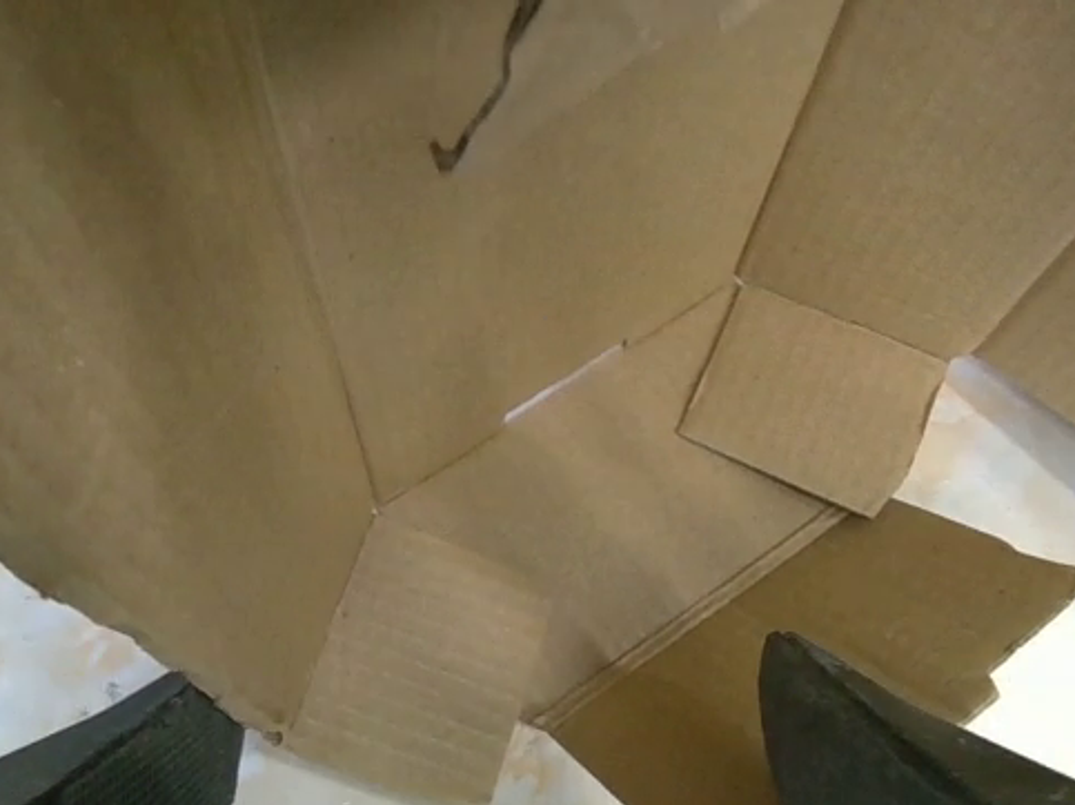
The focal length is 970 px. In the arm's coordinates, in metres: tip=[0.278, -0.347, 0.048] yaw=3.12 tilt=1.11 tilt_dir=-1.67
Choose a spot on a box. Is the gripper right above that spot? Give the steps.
Box: at (524, 328)
Where the gripper would land: (486, 673)
Gap right in the image ≈ 0.002 m
Gap up in the image ≈ 0.054 m
Image right, in the arm's axes = (cos(yaw), sin(yaw)) = (cos(3.12), sin(3.12)) = (-1.000, 0.022)
Image up, in the arm's axes = (-sin(yaw), cos(yaw)) = (-0.022, -1.000)
Move = gap right × image right + gap up × image up = 0.002 × (-1.000, 0.022) + 0.054 × (-0.022, -1.000) = (-0.003, -0.054) m
New position = tip + move = (0.278, -0.347) + (-0.003, -0.054) = (0.275, -0.401) m
Distance to move = √((-0.003)² + (-0.054)²) = 0.054 m
Lined up (within 0.02 m)? 0.054 ≥ 0.02, so no
